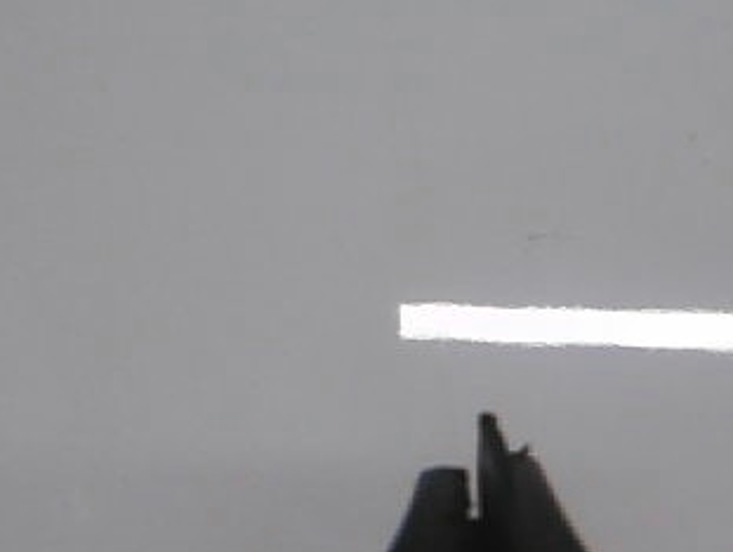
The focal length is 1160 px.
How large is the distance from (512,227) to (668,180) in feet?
0.156

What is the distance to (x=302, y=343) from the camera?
0.339 metres

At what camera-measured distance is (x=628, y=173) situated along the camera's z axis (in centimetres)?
33.3

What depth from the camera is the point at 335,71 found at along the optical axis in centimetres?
34.7

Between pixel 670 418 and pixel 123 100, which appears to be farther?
pixel 123 100

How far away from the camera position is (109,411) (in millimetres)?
344

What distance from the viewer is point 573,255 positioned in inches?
13.10

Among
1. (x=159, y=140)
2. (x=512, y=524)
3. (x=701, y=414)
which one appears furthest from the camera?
(x=159, y=140)

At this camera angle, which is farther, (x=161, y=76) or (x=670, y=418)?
(x=161, y=76)

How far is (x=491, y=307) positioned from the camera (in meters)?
0.334

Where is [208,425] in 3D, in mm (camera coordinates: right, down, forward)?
(-45, 43, 340)

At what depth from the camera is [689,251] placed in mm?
329

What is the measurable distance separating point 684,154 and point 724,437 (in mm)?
82

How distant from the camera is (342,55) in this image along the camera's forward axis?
0.347 meters

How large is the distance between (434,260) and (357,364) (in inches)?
1.47

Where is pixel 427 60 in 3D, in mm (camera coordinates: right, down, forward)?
(18, -64, 344)

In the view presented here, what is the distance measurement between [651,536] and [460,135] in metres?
0.127

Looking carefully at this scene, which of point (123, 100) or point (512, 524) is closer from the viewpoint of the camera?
point (512, 524)

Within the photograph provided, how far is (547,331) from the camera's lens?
13.04 inches

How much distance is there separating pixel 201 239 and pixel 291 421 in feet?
0.195

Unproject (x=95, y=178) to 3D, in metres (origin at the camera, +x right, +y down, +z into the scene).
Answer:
(-0.080, -0.029, 0.352)

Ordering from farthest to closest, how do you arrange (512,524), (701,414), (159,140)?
(159,140), (701,414), (512,524)

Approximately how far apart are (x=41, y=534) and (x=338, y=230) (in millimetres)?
120
